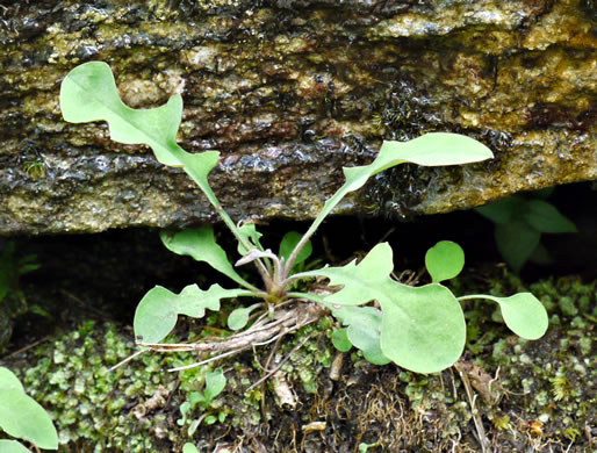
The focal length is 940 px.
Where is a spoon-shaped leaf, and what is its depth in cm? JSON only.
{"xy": [407, 153], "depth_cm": 25.9}
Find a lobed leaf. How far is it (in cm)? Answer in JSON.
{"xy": [132, 123], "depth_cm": 26.9}
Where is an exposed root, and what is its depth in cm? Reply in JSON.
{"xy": [251, 333], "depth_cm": 28.7}
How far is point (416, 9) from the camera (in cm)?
26.6
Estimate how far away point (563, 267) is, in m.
0.34
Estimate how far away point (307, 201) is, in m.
0.29
